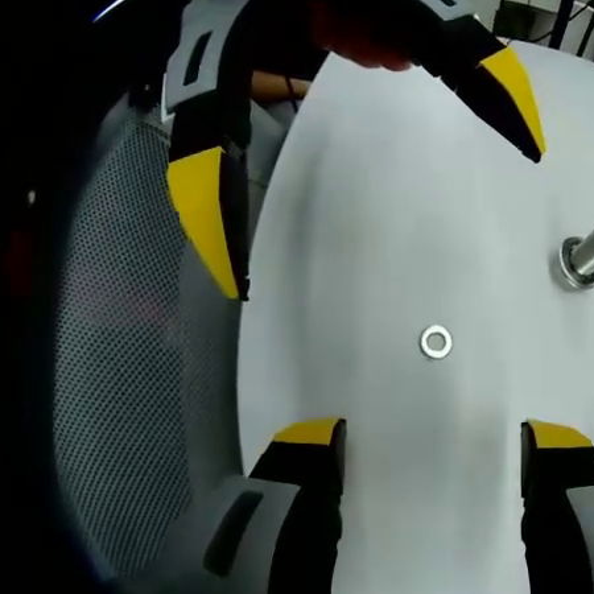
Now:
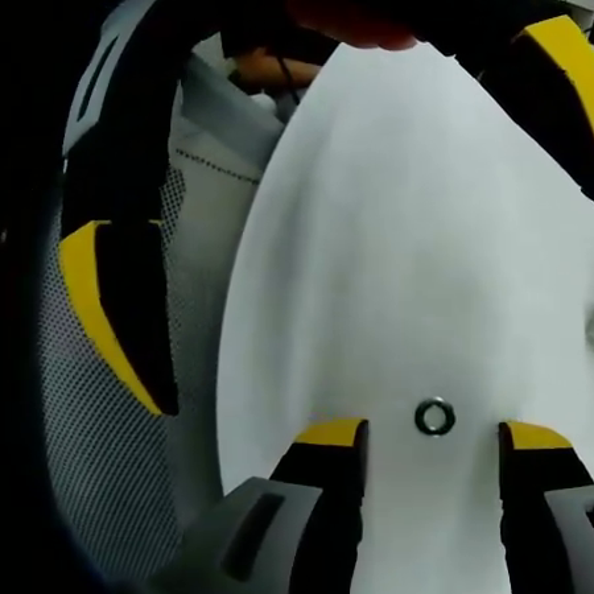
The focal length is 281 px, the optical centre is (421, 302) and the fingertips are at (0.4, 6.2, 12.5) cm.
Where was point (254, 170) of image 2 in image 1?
[260, 174]
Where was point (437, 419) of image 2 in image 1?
[437, 342]
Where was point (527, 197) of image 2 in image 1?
[490, 169]
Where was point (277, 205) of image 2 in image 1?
[286, 199]
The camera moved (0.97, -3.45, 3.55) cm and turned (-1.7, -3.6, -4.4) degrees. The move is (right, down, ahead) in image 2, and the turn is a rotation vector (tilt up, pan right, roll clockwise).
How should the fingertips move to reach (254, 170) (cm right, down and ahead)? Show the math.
Same point in image 1: (260, 174)
Lens distortion: significant, but it mostly cancels in the depth
Corrected for the turn = (260, 174) rotated by (1.7, 3.6, 4.4) degrees = (291, 157)
Parallax in x = 291 - 254 = 37 px
Pixels from centre = 291 - 421 = -130 px
Depth = (focal length · move right - pixels from centre · move ahead) / parallax = (281 · 0.97 - (-130) · 3.55) / 37 = (272.57 - (-461.5)) / 37 = 734.07 / 37 = 19.8 cm
Right of the camera ≈ -15.0 cm
Down from the camera ≈ -11.7 cm
Offset = (right, down, depth) - fingertips = (-15.0, -11.7, 19.8) - (0.4, 6.2, 12.5) = (-15.4, -17.9, 7.3) cm
Is that point where the fingertips would close? no
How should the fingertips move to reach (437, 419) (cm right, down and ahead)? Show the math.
Same point in image 1: (437, 342)
Lens distortion: too large to triangulate
Depth by eye ≈ 12.5 cm
Right of the camera ≈ 0.7 cm
Down from the camera ≈ 5.6 cm
Offset = (right, down, depth) - fingertips = (0.7, 5.6, 12.5) - (0.4, 6.2, 12.5) = (0.3, -0.6, 0.0) cm
Is that point where the fingertips would close? yes
